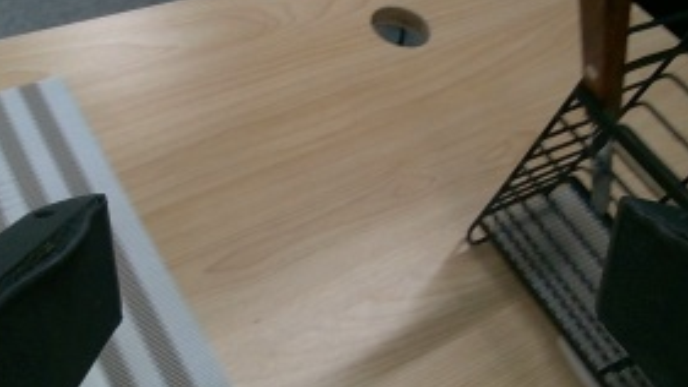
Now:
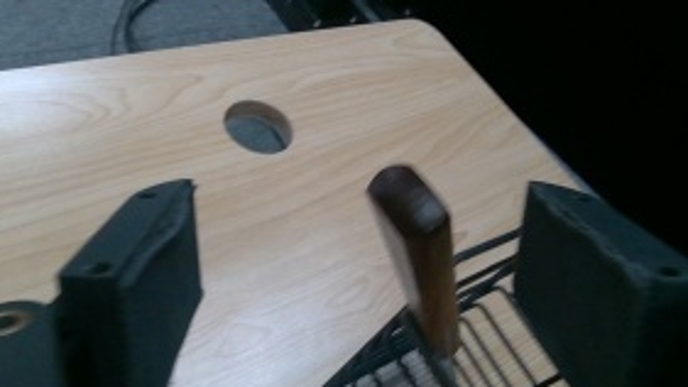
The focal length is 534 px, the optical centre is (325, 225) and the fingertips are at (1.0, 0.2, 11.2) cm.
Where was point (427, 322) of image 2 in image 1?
[604, 78]
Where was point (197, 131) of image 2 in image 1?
[350, 32]
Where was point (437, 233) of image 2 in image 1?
out of view
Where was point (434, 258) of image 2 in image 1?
out of view
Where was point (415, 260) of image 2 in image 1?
out of view
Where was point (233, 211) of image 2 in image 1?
[390, 92]
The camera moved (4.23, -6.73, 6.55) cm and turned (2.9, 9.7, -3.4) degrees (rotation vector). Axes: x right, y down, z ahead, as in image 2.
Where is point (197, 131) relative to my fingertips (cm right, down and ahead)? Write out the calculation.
Match in image 1: (350, 32)
Lens distortion: small
Without the rotation = (350, 32) rotated by (-2.9, -9.7, 3.4) degrees = (270, 60)
Parallax in x = 270 - 197 = 73 px
Pixels from centre = 270 - 325 = -55 px
Depth = (focal length × move right - pixels from centre × move ahead) / parallax = (534 × 4.23 - (-55) × 6.55) / 73 = (2258.82 - (-360.25)) / 73 = 2619.07 / 73 = 35.9 cm
Right of the camera = (x - centre x) × depth / focal length = (197 - 325) × 35.9 / 534 = -8.6 cm
Down from the camera = (y - centre y) × depth / focal length = (131 - 225) × 35.9 / 534 = -6.3 cm
From the fingertips = (right, down, depth) - fingertips = (-8.6, -6.3, 35.9) - (1.0, 0.2, 11.2) = (-9.6, -6.5, 24.7) cm
Between the fingers? no
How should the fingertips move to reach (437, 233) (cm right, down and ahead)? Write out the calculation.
Match in image 1: out of view, so can't triangulate
Estimated depth ≈ 9.4 cm
Right of the camera = (x - centre x) × depth / focal length = (437 - 325) × 9.4 / 534 = 2.0 cm
Down from the camera = (y - centre y) × depth / focal length = (233 - 225) × 9.4 / 534 = 0.1 cm
From the fingertips = (right, down, depth) - fingertips = (2.0, 0.1, 9.4) - (1.0, 0.2, 11.2) = (1.0, -0.1, -1.8) cm
Between the fingers? yes
